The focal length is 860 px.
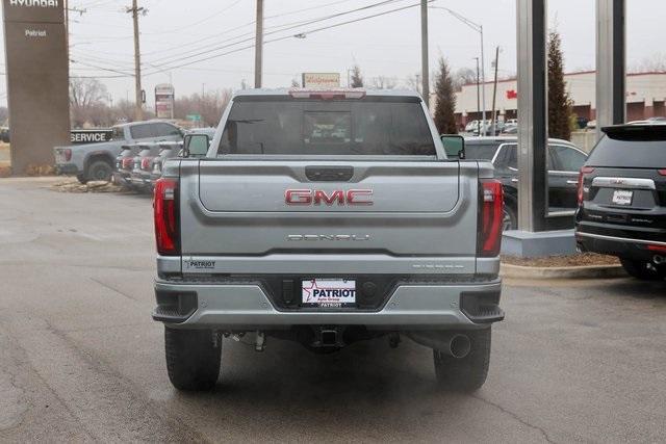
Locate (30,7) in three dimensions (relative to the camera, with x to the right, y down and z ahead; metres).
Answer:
(-13.51, -9.58, 38.28)

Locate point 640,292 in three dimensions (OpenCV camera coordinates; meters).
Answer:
(3.51, 0.81, 9.79)

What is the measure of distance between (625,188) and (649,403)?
3.89 metres

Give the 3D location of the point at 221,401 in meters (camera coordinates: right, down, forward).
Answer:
(-0.74, 1.20, 5.70)

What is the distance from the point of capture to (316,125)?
265 inches

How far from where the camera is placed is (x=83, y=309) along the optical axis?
29.5 feet

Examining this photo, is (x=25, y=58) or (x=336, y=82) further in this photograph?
(x=336, y=82)

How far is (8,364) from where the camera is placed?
6684 millimetres

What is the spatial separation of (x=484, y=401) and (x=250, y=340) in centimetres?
161

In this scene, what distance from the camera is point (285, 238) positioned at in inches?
199

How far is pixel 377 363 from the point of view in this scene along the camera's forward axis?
6758mm

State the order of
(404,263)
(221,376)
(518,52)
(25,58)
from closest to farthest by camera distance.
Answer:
(404,263)
(221,376)
(518,52)
(25,58)

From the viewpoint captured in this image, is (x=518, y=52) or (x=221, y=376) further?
(x=518, y=52)

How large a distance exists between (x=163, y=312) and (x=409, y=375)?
6.83ft

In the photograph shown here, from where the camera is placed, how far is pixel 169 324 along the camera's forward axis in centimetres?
525

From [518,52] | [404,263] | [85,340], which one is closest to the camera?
[404,263]

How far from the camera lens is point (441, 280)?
5098 mm

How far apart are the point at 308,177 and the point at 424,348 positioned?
2719 millimetres

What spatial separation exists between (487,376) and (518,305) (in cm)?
294

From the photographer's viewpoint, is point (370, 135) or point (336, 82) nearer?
point (370, 135)

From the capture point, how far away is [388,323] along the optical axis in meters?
5.09

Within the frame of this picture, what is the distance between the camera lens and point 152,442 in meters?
4.90

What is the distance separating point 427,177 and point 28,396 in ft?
10.1
